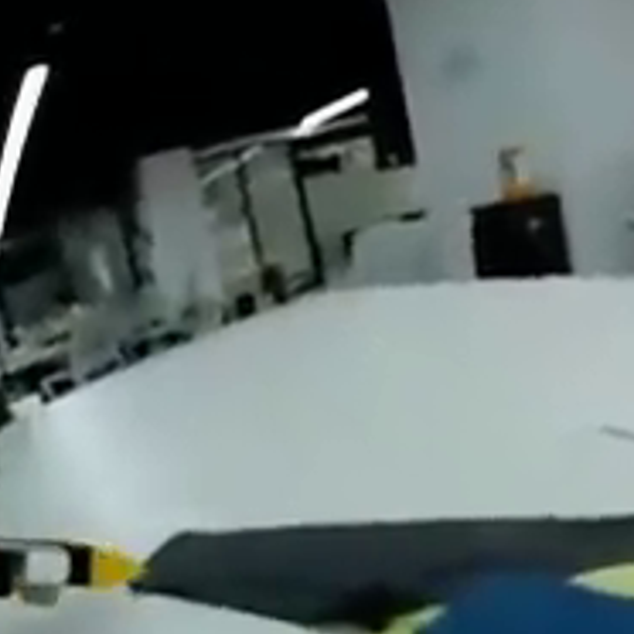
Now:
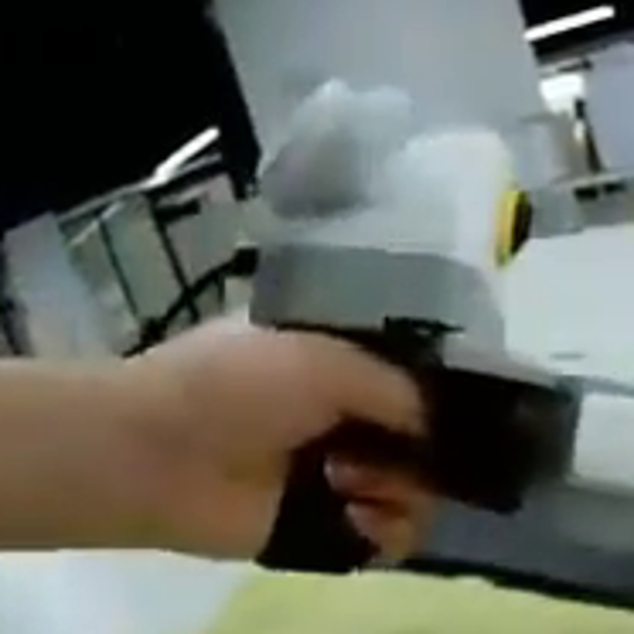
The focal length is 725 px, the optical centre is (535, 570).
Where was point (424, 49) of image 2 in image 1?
[586, 51]
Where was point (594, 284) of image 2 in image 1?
out of view
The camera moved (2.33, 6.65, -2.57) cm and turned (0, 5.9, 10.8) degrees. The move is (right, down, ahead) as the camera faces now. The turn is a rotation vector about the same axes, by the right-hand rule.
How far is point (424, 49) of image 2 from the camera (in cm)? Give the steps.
Same point in image 1: (586, 51)
Lens distortion: too large to triangulate
Depth by eye ≈ 254.0 cm
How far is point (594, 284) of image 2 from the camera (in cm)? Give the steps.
Same point in image 1: out of view, so can't triangulate
Depth by eye ≈ 77.8 cm
